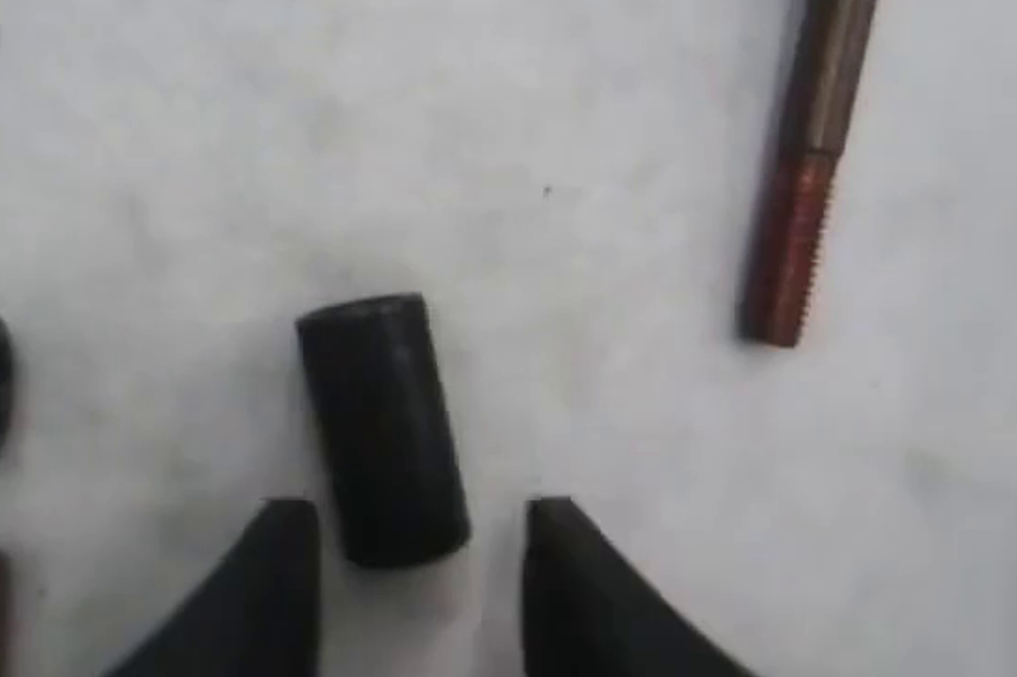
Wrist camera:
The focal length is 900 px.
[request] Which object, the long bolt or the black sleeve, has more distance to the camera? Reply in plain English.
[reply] The long bolt is further.
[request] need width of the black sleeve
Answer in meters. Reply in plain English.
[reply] 0.017 metres, roughly.
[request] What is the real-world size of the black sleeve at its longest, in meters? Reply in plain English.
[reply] 0.036 metres or so.
